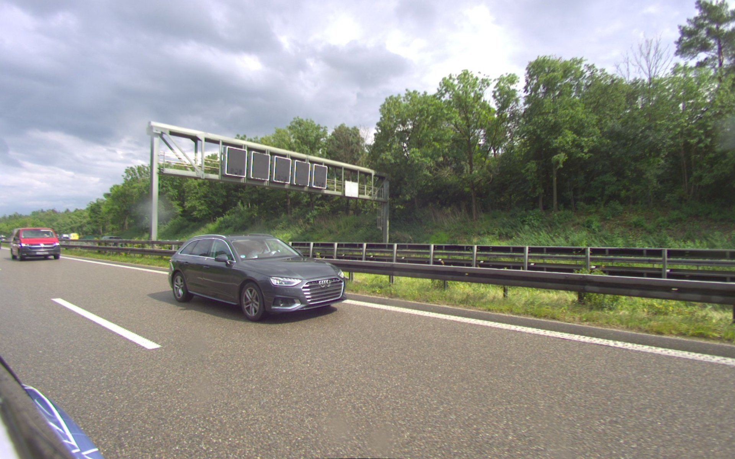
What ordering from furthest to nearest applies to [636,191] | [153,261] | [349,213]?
[349,213] → [636,191] → [153,261]

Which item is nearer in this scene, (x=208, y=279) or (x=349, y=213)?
(x=208, y=279)

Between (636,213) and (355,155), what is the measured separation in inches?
1397

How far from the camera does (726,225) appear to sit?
1000 inches

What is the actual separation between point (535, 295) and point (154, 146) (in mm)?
22428

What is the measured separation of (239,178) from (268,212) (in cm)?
3624

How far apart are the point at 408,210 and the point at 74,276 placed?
112 feet

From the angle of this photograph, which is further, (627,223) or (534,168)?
(534,168)

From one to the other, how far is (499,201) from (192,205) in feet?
179

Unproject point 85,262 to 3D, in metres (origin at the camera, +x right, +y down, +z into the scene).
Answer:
(-15.30, 1.88, 21.19)

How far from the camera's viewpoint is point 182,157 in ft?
77.2

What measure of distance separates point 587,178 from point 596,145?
5307 millimetres

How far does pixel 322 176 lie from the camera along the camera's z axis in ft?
103

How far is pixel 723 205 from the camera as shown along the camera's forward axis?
26.8 metres

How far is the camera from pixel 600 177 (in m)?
35.6

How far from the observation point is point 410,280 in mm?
9522

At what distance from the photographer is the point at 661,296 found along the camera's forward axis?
18.7 feet

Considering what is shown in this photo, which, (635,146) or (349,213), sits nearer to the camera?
(635,146)

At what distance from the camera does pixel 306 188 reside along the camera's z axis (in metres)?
31.0

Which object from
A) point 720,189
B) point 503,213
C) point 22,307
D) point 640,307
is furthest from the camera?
point 503,213

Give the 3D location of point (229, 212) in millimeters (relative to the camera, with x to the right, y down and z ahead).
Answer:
(-25690, -3089, 74394)

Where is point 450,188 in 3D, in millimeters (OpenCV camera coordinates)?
(9681, -4162, 41538)

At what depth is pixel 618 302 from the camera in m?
6.51
